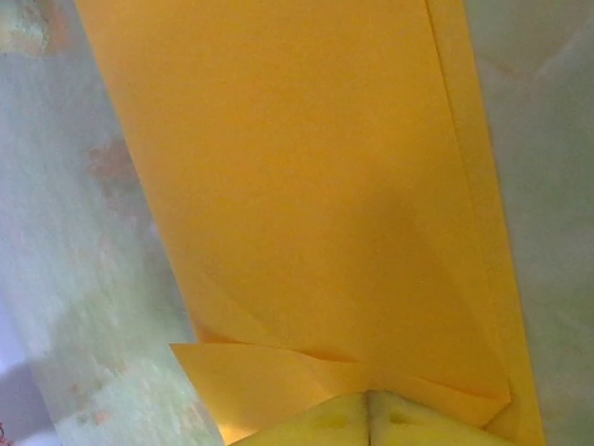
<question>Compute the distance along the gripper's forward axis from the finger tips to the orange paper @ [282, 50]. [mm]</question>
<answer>15mm</answer>
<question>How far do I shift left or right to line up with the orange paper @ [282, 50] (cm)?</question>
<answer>1.4cm left</answer>
